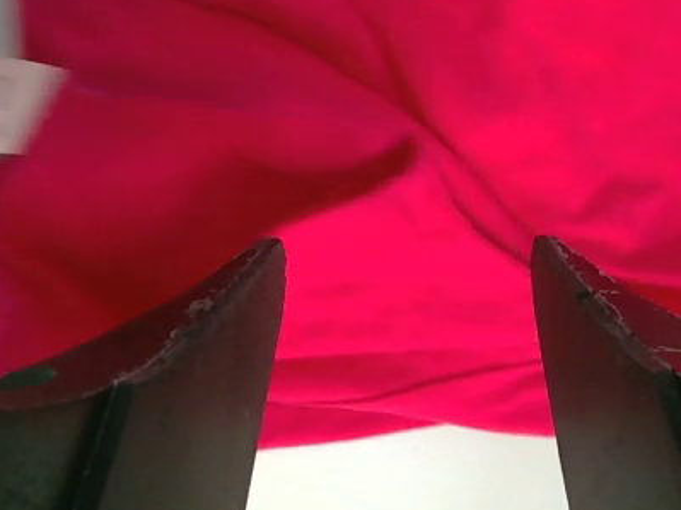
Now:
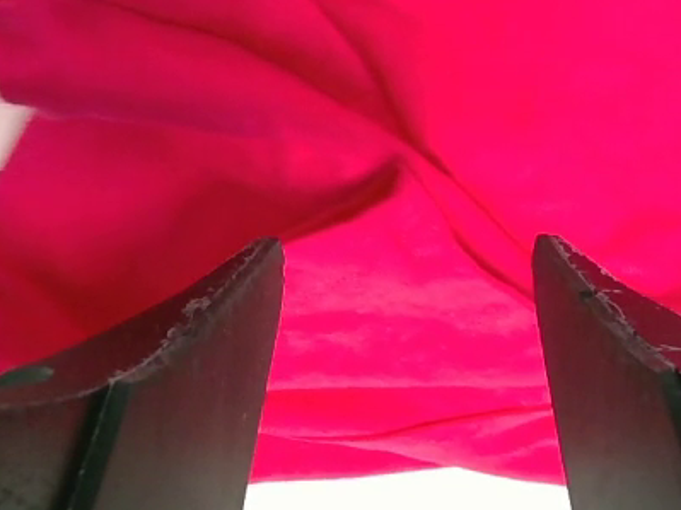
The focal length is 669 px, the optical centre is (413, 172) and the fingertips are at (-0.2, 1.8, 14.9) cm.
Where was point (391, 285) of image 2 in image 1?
[397, 255]
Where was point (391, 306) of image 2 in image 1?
[396, 274]
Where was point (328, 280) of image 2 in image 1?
[338, 254]
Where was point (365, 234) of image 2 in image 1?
[375, 209]
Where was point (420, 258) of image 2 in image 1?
[425, 228]
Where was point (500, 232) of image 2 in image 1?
[498, 201]
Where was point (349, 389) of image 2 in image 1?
[352, 355]
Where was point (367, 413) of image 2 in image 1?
[368, 377]
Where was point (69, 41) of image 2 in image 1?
[103, 28]
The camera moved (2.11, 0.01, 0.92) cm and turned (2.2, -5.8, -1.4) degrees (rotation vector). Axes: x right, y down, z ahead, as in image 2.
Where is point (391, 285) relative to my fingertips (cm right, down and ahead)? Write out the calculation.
Same point in image 1: (397, 255)
Lens distortion: small
Corrected for the turn = (397, 255) rotated by (-2.2, 5.8, 1.4) degrees = (463, 282)
Shift in x = 463 − 391 = 72 px
Pixels from centre = 463 − 413 = 50 px
Depth = (focal length × move right − pixels from centre × move ahead) / shift = (669 × 2.11 − 50 × 0.92) / 72 = (1411.59 − 46) / 72 = 1365.59 / 72 = 19.0 cm
Right of the camera = (x − centre x) × depth / focal length = (391 − 413) × 19.0 / 669 = -0.6 cm
Down from the camera = (y − centre y) × depth / focal length = (285 − 172) × 19.0 / 669 = 3.2 cm
From the fingertips = (right, down, depth) − fingertips = (-0.6, 3.2, 19.0) − (-0.2, 1.8, 14.9) = (-0.4, 1.4, 4.1) cm
Would closing now pinch that exact spot? no
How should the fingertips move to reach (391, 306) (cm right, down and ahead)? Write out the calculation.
Same point in image 1: (396, 274)
Lens distortion: small
Corrected for the turn = (396, 274) rotated by (-2.2, 5.8, 1.4) degrees = (461, 301)
Shift in x = 461 − 391 = 70 px
Pixels from centre = 461 − 413 = 48 px
Depth = (focal length × move right − pixels from centre × move ahead) / shift = (669 × 2.11 − 48 × 0.92) / 70 = (1411.59 − 44.16) / 70 = 1367.43 / 70 = 19.5 cm
Right of the camera = (x − centre x) × depth / focal length = (391 − 413) × 19.5 / 669 = -0.6 cm
Down from the camera = (y − centre y) × depth / focal length = (306 − 172) × 19.5 / 669 = 3.9 cm
From the fingertips = (right, down, depth) − fingertips = (-0.6, 3.9, 19.5) − (-0.2, 1.8, 14.9) = (-0.4, 2.1, 4.6) cm
Would closing now pinch that exact spot? no
